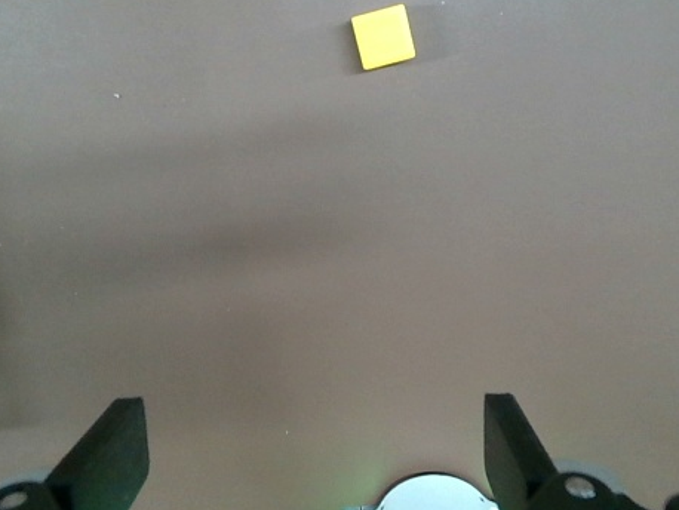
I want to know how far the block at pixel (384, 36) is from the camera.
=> about 52.9cm
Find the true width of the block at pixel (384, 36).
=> about 4.9cm
